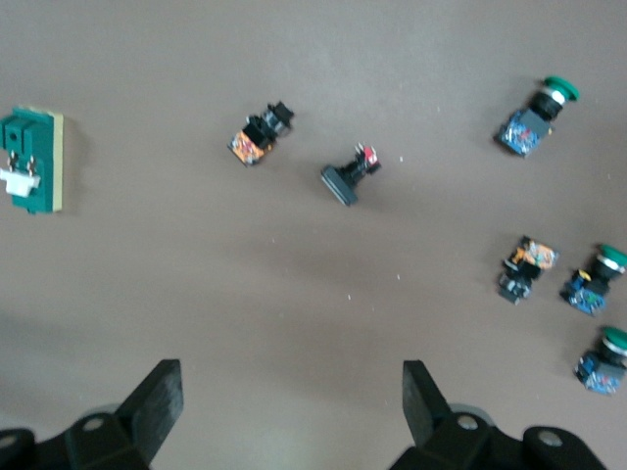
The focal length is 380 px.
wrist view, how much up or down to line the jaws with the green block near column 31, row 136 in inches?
Up 5.5 inches.
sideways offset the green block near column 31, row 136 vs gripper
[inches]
Left 11.9 inches.
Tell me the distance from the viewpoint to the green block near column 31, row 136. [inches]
About 16.4 inches.
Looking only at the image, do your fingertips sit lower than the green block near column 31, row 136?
Yes.
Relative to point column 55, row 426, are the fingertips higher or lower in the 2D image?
Higher.
